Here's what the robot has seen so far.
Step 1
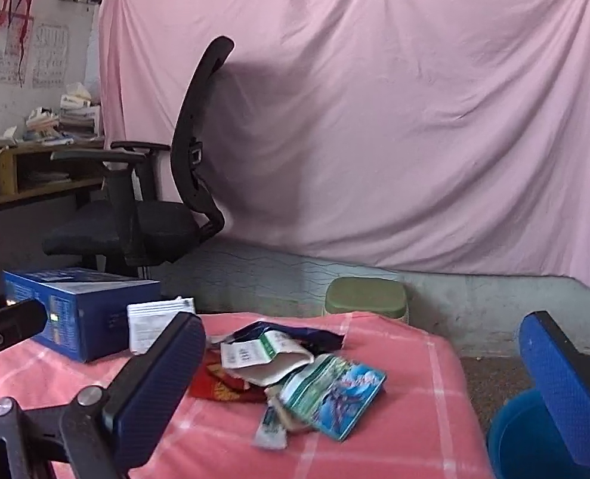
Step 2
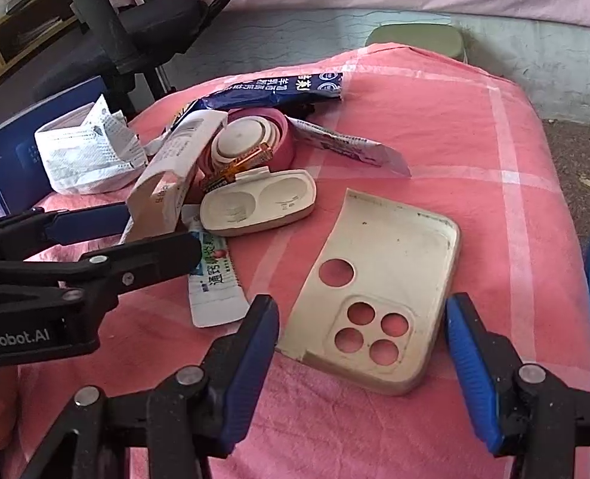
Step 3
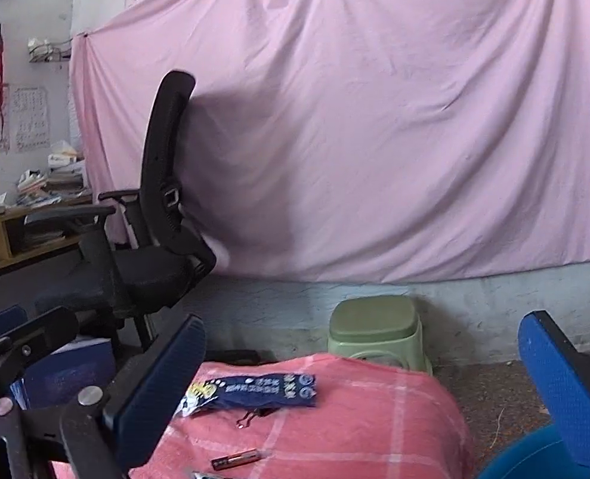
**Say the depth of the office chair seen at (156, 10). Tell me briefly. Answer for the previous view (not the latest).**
Roughly 68.6 cm.

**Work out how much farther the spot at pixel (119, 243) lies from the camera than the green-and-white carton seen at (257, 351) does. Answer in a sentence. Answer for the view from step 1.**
The spot at pixel (119, 243) is farther by 46.0 cm.

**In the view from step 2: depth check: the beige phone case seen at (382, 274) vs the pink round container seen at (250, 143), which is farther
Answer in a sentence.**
The pink round container, it's more distant.

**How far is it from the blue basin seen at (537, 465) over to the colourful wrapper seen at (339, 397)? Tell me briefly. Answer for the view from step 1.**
Somewhere around 31.5 cm.

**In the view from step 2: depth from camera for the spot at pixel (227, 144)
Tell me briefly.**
Looks like 19.5 cm.

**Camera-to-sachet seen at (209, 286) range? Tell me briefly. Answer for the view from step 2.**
Close to 15.0 cm.

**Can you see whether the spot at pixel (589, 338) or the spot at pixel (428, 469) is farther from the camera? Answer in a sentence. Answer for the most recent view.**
The spot at pixel (589, 338) lies farther out.

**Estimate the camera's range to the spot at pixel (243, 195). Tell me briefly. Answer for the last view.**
Close to 109.6 cm.

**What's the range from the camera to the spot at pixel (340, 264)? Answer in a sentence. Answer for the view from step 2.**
I'd estimate 13.6 cm.

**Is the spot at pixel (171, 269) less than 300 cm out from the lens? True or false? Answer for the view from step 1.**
true

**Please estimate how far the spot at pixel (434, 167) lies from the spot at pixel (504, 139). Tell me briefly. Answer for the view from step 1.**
Straight line: 22.2 cm.

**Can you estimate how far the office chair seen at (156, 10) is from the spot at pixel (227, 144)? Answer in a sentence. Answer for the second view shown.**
That's roughly 74.0 cm.

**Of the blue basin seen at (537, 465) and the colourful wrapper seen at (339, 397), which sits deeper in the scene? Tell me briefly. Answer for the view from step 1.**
The blue basin, I'd say.

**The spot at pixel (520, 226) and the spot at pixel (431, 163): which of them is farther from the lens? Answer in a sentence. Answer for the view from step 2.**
I think the spot at pixel (431, 163).

